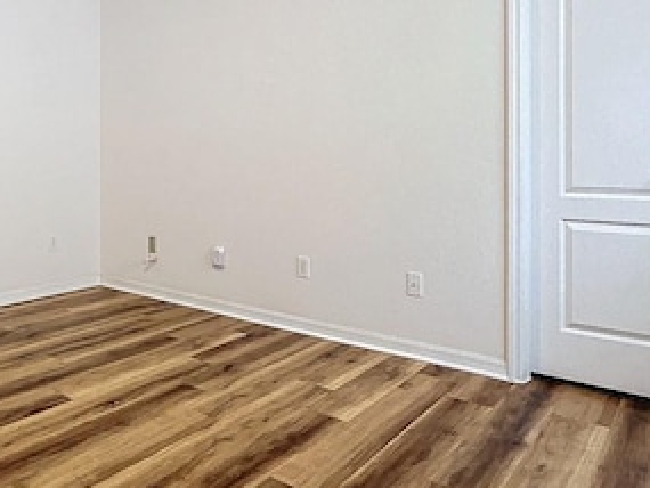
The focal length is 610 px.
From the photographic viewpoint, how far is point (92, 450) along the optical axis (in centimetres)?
221

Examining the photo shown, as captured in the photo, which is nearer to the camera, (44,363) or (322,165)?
(44,363)

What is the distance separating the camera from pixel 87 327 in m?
3.64

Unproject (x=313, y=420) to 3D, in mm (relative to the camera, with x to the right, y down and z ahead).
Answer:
(-84, 696, 2671)

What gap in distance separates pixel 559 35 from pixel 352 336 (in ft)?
6.14

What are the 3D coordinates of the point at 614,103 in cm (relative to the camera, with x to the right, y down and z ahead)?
(123, -65, 307)

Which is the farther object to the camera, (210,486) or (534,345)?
(534,345)

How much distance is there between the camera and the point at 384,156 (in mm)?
3487

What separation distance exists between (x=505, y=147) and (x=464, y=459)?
1.46 meters

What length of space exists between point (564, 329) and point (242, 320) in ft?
5.77

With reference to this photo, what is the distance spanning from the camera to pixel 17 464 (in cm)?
205

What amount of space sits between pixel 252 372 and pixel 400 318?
897 mm

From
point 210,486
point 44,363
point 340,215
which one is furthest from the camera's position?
point 340,215

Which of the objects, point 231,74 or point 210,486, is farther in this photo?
point 231,74

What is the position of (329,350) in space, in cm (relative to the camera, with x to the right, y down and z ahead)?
(-2, 56, 358)

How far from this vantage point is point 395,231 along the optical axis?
352 centimetres

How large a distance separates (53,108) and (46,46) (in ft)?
1.54

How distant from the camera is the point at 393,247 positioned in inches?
139

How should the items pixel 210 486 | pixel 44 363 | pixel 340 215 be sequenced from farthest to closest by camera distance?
1. pixel 340 215
2. pixel 44 363
3. pixel 210 486

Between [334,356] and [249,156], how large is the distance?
1.34 metres

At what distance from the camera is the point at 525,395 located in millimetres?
3186

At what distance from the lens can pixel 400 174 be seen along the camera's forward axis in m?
3.47

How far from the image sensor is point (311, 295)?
3.82 metres
